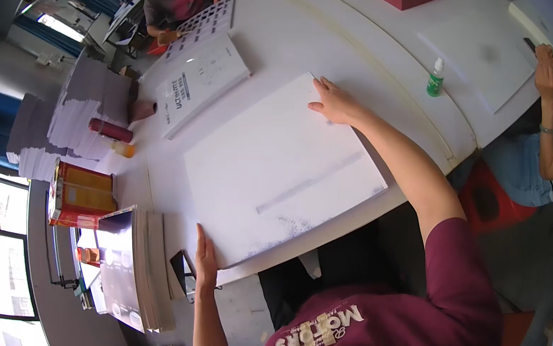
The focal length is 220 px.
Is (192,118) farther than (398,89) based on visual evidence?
Yes

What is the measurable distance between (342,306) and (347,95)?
0.402 meters

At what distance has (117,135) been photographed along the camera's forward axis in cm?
86.7

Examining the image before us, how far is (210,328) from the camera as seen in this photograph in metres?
0.375

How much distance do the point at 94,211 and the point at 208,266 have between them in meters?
0.718

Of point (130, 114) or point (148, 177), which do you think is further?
point (130, 114)

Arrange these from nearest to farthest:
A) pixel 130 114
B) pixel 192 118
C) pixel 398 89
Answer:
pixel 398 89 < pixel 192 118 < pixel 130 114

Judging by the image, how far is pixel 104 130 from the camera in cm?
77.2

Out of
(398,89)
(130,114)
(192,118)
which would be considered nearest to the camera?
(398,89)

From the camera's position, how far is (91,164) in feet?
3.471

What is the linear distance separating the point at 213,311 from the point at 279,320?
0.634ft

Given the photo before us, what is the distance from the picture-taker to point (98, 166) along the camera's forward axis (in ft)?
3.479

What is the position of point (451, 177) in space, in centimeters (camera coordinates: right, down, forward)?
(84.4, 1.4, 80.9)

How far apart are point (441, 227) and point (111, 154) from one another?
4.791 feet

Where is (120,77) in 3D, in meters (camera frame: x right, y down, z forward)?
(-0.942, -0.581, 0.975)

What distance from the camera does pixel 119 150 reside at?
83.4 cm

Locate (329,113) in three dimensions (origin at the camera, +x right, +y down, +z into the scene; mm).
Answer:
(106, -121, 424)

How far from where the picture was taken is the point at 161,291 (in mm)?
588

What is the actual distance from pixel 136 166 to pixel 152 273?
49.6 cm

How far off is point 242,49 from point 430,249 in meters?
0.885

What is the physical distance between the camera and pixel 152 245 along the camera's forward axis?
630 millimetres

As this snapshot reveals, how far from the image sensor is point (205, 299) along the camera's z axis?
413 mm
